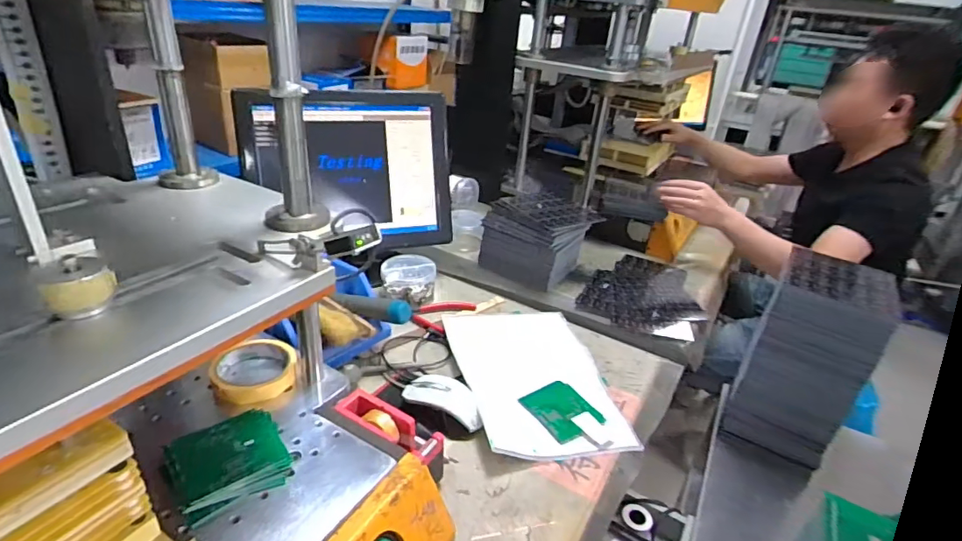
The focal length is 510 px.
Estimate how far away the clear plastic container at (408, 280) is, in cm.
90.6
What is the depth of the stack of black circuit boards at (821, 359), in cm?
78.9
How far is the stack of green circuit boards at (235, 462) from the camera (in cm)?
48.2
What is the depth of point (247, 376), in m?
0.58
